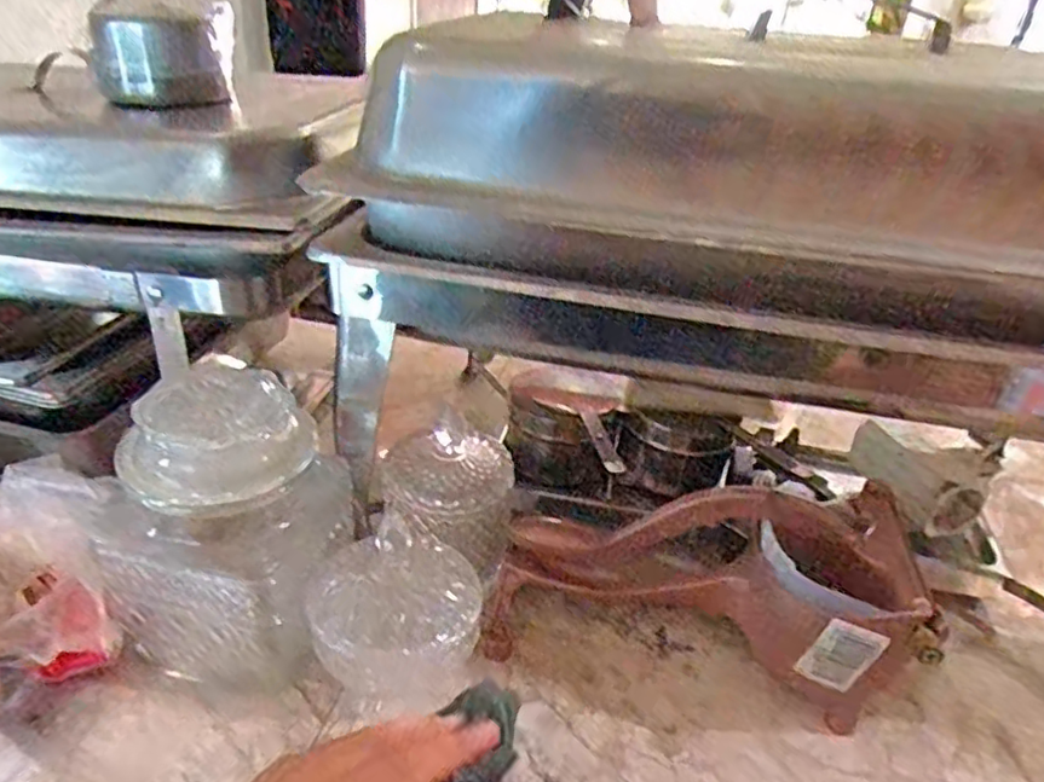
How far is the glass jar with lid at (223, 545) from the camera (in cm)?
42.5
